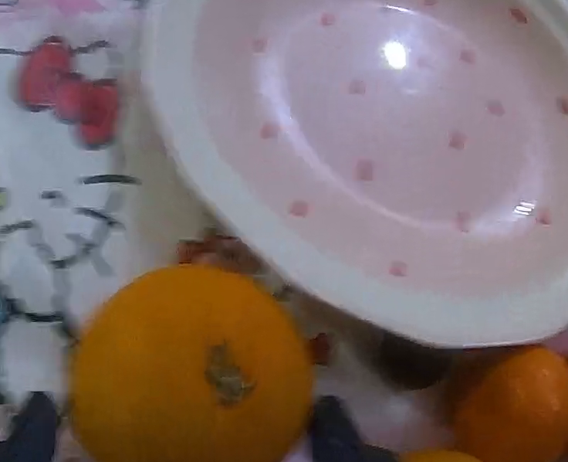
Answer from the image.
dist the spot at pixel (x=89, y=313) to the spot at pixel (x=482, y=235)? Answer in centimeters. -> The distance is about 13.7 centimeters.
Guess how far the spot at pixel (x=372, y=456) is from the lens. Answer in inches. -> About 3.5 inches.
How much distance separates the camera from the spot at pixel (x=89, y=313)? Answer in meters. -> About 0.127 meters from the camera.
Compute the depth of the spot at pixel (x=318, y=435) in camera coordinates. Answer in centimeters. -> Somewhere near 10.3 centimeters.
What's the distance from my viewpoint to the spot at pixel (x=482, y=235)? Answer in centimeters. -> Estimated at 16.5 centimeters.
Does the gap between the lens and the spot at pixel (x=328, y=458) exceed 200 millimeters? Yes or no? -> No
